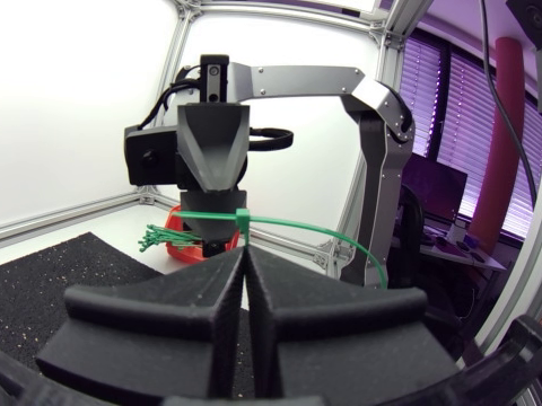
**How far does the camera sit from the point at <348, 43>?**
Close to 66.8 cm.

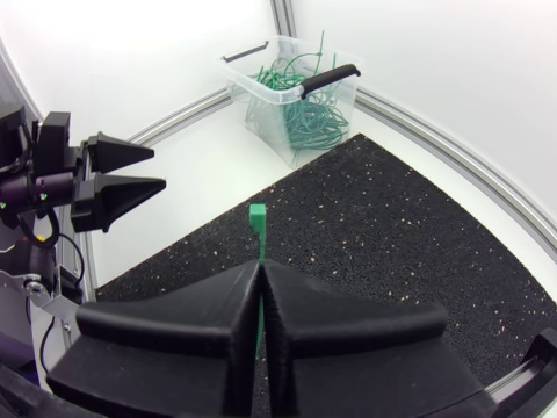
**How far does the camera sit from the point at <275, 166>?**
Close to 50.0 cm.

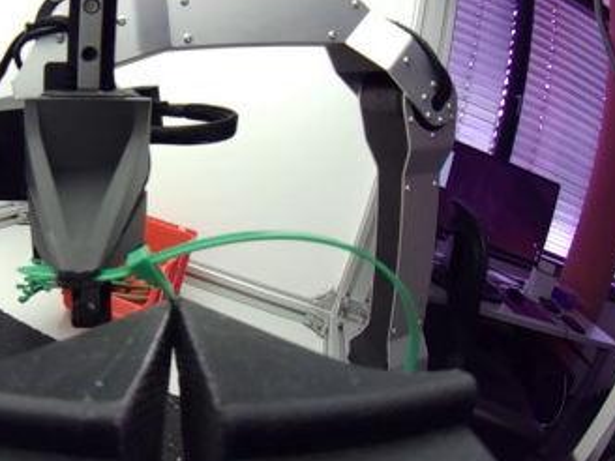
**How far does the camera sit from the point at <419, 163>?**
Close to 33.3 cm.

